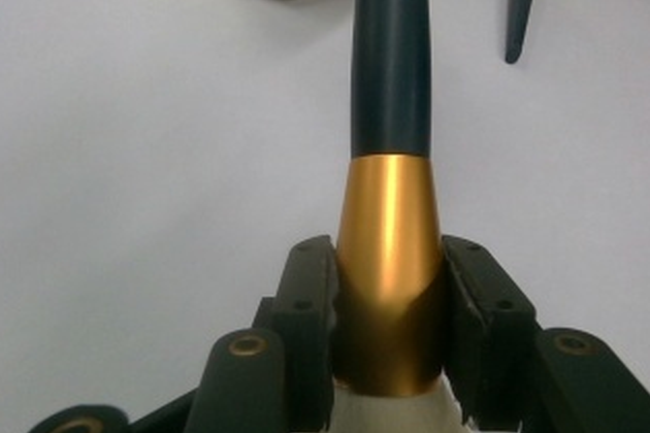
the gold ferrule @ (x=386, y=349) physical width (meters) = 0.018
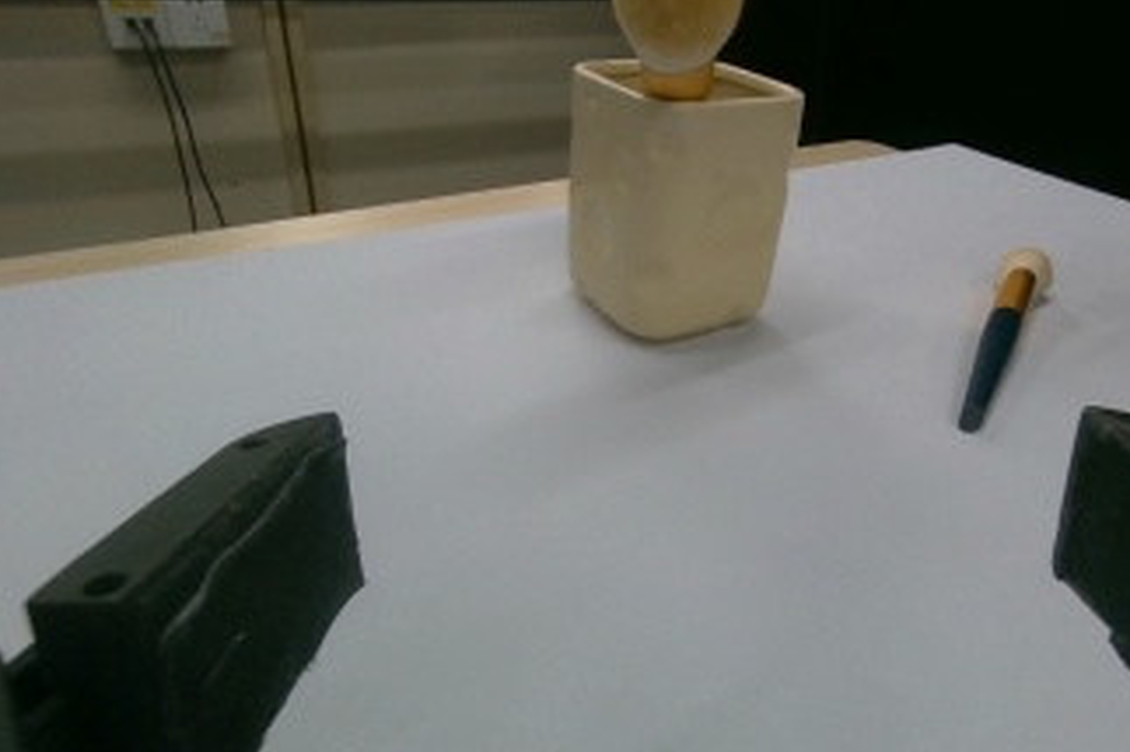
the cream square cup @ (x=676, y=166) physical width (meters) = 0.096
